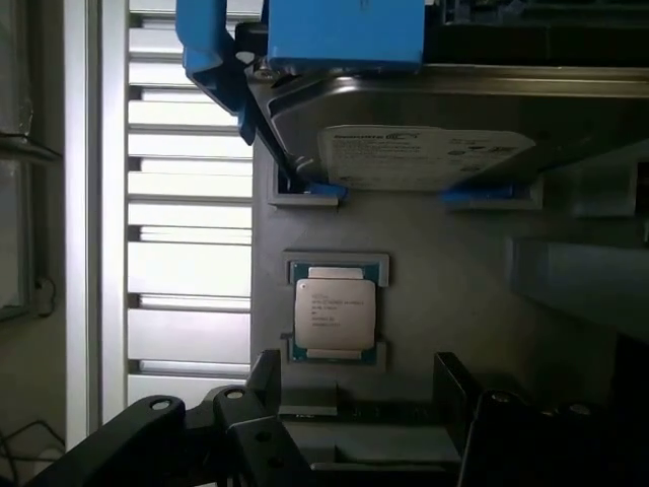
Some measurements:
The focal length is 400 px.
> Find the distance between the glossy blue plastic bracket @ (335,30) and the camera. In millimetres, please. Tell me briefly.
Estimated at 65mm.
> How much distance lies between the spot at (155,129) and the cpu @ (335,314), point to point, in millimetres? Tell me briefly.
Just about 147mm.
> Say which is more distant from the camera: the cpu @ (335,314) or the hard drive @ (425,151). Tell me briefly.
The cpu is the more distant one.
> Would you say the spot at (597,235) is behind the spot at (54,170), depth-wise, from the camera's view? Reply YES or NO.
NO
